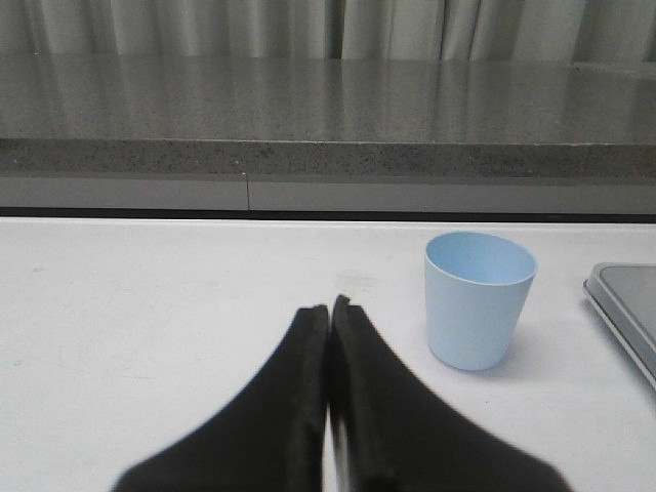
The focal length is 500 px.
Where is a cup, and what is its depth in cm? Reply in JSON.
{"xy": [479, 272], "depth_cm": 39.3}
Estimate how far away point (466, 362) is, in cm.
36.3
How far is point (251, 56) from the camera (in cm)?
114.0
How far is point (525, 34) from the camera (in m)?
1.164
